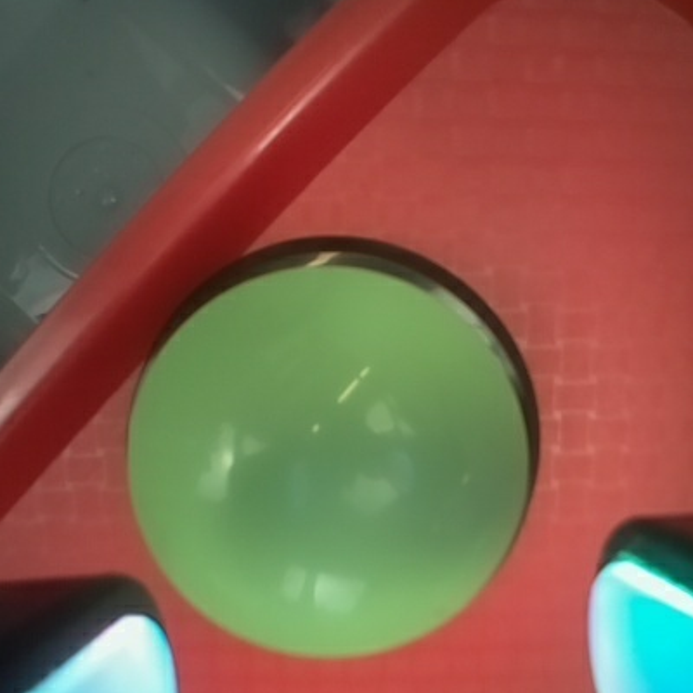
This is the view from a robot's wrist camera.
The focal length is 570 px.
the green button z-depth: 4 inches
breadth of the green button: 3 inches
